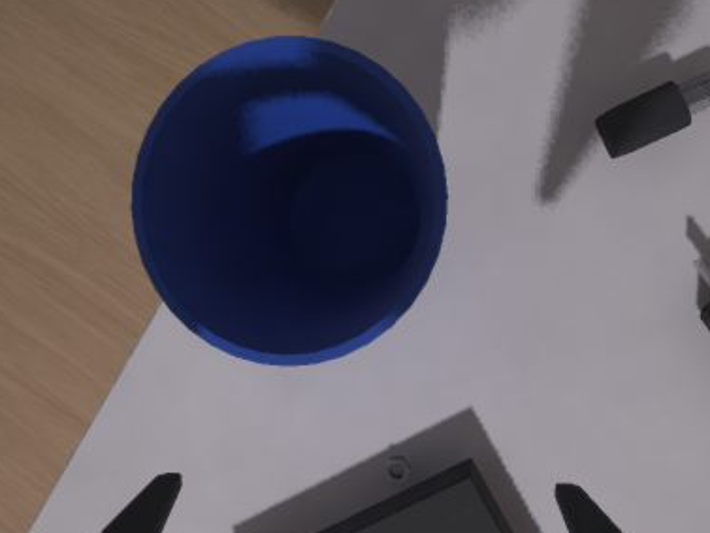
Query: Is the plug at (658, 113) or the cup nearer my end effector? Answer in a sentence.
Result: The fingertips lie closer to one of the plug at (658, 113) and the cup: the cup.
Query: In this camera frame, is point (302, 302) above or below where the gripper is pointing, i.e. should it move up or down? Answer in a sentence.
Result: Seen from the hand camera, aiming at point (302, 302) calls for a shift up.
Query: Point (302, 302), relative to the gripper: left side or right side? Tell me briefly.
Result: Point (302, 302) is positioned to the gripper's left.
